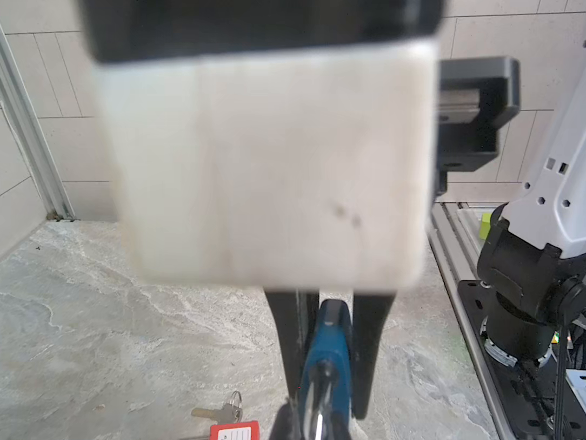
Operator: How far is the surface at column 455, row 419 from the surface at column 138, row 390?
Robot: Approx. 13.3 inches.
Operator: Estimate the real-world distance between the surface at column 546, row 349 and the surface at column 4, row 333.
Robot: Approx. 26.0 inches.
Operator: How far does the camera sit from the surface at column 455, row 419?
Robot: Approx. 14.2 inches.
